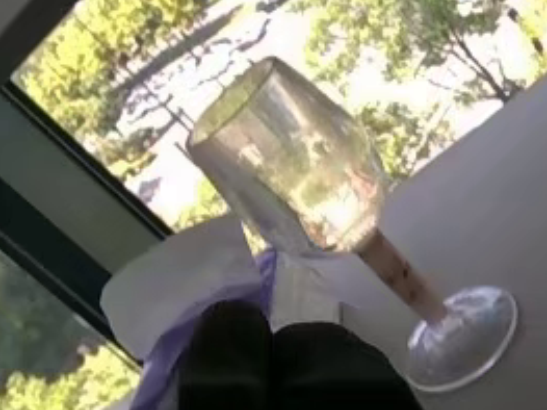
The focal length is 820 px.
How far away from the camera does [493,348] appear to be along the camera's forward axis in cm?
39.1

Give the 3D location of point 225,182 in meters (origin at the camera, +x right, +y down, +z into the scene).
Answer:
(-0.021, -0.009, 0.364)

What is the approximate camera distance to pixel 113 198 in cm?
90.7

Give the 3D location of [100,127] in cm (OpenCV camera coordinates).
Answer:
(-21.3, -9.4, 101.8)

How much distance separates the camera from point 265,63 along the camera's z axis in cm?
36.8

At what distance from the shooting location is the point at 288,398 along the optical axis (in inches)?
2.67

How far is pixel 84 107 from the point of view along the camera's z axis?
101.1 cm

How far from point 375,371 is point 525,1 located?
105.1cm

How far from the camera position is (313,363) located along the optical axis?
0.075 meters

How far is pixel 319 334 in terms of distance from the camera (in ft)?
0.292

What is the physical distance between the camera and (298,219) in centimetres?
36.0

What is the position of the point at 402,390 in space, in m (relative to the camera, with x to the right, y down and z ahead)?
(0.011, 0.016, 0.070)

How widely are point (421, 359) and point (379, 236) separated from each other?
7.7cm

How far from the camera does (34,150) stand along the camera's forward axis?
0.880m
